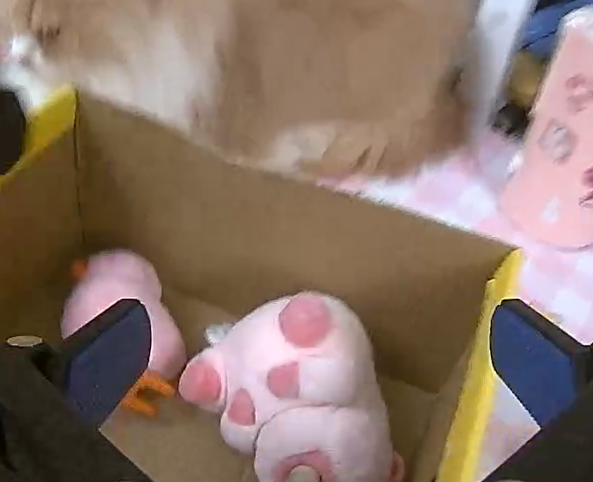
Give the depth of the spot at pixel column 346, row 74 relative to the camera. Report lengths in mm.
approximately 475 millimeters
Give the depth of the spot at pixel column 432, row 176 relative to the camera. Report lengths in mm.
approximately 505 millimeters
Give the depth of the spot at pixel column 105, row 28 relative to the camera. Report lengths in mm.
approximately 370 millimeters
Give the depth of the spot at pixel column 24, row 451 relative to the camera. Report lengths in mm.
approximately 70 millimeters
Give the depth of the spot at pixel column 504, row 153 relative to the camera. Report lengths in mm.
approximately 544 millimeters
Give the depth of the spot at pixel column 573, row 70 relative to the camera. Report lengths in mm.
approximately 388 millimeters
